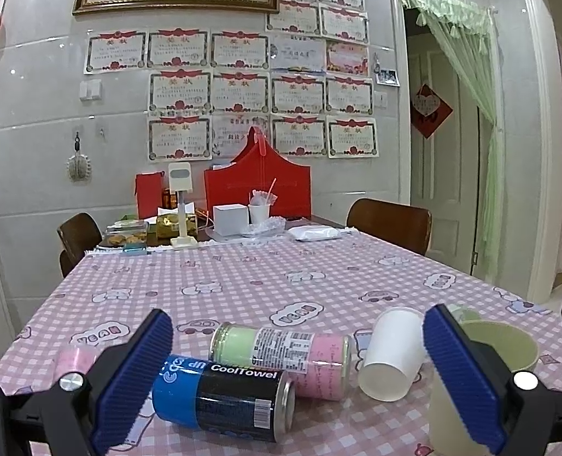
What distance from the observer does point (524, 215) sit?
6.121 ft

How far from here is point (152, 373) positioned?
9.4 cm

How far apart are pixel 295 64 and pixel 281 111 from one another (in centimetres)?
24.2

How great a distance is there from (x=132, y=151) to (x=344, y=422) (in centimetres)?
133.0

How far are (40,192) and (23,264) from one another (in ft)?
1.136

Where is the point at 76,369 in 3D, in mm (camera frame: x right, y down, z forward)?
(-193, 133, 254)

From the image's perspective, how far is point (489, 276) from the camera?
2.111 meters

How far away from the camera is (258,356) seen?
11.75 inches

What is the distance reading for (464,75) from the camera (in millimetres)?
1702

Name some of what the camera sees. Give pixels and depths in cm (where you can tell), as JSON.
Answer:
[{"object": "blue can", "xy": [221, 397], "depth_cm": 23.8}, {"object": "pink-green can", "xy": [285, 358], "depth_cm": 29.3}, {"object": "green cup", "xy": [501, 347]}]

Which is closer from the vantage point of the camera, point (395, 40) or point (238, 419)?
point (238, 419)

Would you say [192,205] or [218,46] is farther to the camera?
[218,46]

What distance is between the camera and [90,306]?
0.517 metres

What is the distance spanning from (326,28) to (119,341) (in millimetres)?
1599

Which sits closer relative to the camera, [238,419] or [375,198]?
[238,419]

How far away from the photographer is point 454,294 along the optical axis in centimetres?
53.5

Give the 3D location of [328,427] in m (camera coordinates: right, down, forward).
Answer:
(0.041, 0.181, 0.266)

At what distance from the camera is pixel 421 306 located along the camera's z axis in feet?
1.661
